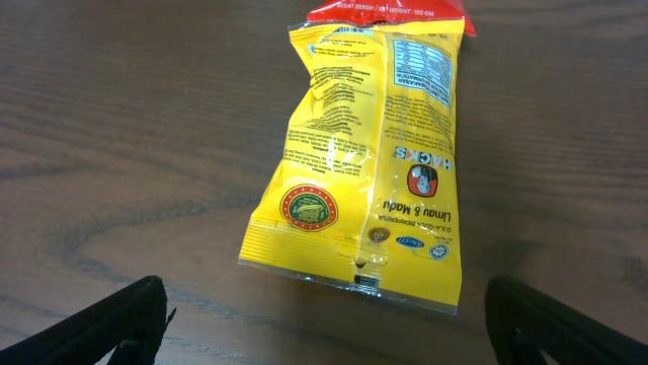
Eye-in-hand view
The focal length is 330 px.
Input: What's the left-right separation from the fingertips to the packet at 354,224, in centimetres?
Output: 1.6 centimetres right to line up with the packet at 354,224.
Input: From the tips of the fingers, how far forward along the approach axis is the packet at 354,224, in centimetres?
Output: About 6.7 centimetres.
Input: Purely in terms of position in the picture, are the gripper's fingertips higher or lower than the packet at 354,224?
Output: In the picture, the gripper's fingertips appear lower than the packet at 354,224.
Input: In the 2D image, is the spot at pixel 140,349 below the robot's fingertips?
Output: Yes.
